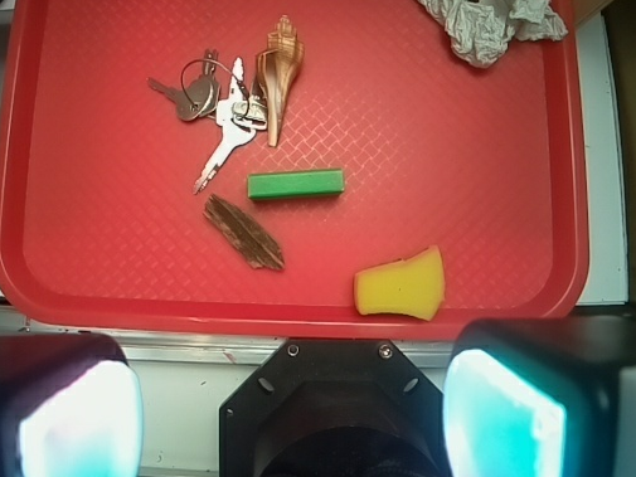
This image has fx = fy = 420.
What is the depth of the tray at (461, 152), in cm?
30.2
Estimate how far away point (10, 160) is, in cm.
29.2
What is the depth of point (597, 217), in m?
0.297
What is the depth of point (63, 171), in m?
0.304
